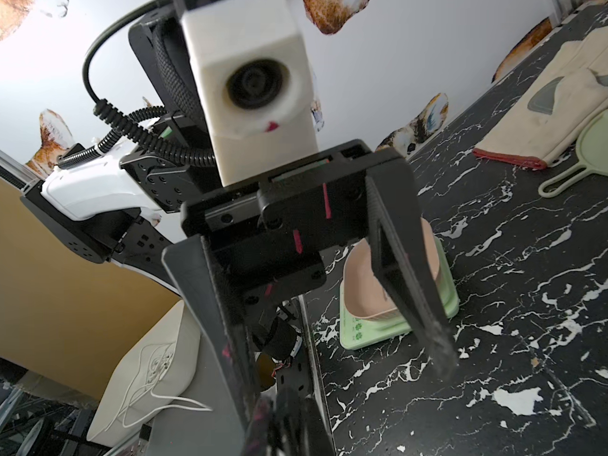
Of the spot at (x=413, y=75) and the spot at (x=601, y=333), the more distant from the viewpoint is the spot at (x=413, y=75).
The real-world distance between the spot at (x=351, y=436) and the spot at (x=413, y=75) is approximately 0.648 m.
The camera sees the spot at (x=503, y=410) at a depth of 0.321 m.
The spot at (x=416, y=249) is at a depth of 0.121 m.
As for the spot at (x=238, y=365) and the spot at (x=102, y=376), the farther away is the spot at (x=102, y=376).
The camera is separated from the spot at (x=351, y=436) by 0.410 m.
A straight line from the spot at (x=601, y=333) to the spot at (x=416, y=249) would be 0.314 m long.
